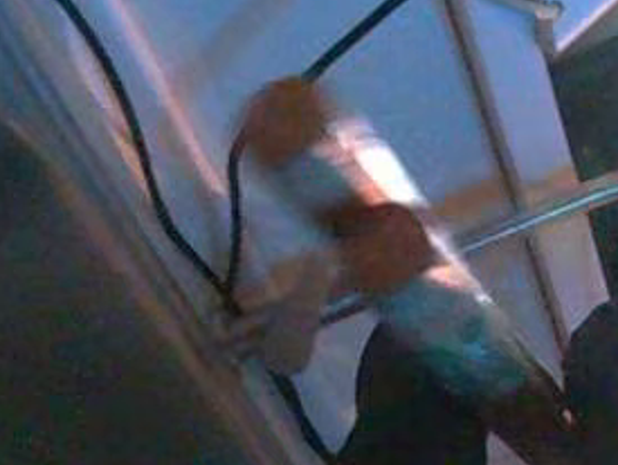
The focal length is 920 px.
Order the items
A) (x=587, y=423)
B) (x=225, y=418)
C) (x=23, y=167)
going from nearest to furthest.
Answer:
(x=587, y=423) → (x=23, y=167) → (x=225, y=418)

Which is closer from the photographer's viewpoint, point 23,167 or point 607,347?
point 607,347

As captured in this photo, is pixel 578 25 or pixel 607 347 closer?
pixel 607 347

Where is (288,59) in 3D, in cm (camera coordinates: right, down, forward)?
(-1.0, -9.3, 50.8)

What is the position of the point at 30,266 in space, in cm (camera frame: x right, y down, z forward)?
(-12.6, 1.6, 44.3)

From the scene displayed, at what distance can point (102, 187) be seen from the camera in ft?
1.528

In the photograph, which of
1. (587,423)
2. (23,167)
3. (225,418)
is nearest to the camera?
(587,423)

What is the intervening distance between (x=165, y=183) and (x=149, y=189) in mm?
13

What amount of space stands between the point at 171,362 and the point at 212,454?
66 mm

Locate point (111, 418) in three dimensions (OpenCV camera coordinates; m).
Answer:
(-0.102, 0.098, 0.493)

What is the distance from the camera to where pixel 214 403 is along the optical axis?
513 millimetres

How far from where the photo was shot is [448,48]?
1.654 ft

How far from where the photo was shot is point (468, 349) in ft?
0.273

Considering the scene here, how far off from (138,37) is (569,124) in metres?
0.283

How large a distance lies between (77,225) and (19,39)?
3.36 inches

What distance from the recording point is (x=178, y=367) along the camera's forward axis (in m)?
0.496

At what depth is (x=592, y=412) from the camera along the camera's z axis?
0.253 ft

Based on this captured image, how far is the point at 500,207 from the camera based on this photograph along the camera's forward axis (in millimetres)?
555

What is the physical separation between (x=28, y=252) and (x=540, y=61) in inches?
11.14

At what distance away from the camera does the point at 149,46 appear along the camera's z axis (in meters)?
0.506

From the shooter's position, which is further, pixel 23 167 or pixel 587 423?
pixel 23 167

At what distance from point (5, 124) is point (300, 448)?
0.316m

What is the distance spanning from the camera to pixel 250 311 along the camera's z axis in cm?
52.6
